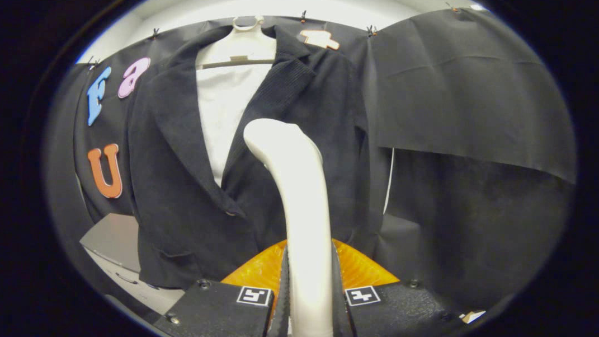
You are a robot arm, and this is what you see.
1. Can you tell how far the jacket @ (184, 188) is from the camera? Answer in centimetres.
20.0 centimetres
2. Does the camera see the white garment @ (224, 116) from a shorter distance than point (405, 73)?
Yes
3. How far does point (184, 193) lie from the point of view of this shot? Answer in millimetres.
201 millimetres
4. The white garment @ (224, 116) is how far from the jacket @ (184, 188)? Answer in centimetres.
12.1 centimetres
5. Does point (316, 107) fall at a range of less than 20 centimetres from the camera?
No
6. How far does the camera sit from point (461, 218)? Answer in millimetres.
416 millimetres
